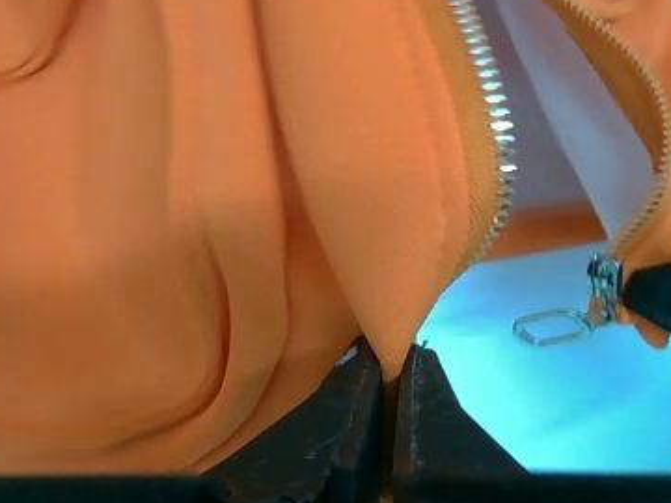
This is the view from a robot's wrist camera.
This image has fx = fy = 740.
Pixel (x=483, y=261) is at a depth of 33.1cm.
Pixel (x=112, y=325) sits 21.9cm from the camera.
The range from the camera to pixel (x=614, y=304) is 21.1cm.
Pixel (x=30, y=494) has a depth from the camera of 3.5cm.
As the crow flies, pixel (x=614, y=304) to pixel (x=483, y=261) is 12.1cm.
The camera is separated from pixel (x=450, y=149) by 13.3cm.
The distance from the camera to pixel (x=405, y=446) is 9.0cm.
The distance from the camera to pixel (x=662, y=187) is 19.1cm.
